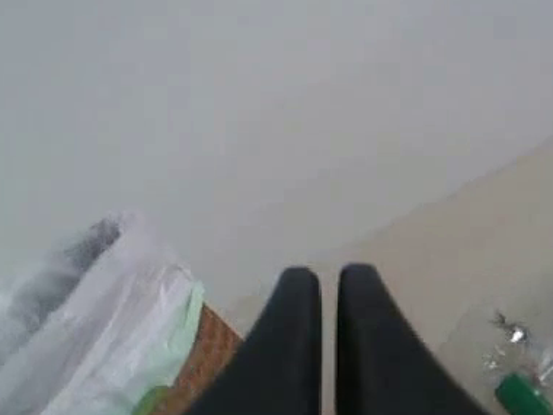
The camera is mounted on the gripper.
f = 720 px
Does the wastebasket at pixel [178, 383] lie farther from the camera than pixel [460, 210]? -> No
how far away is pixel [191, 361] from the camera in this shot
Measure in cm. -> 49.4 centimetres
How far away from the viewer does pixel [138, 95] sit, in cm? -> 78.7 centimetres
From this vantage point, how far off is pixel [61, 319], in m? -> 0.427 metres
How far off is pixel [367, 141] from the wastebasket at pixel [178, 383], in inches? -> 14.0 inches
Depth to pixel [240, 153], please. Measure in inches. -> 31.5 inches
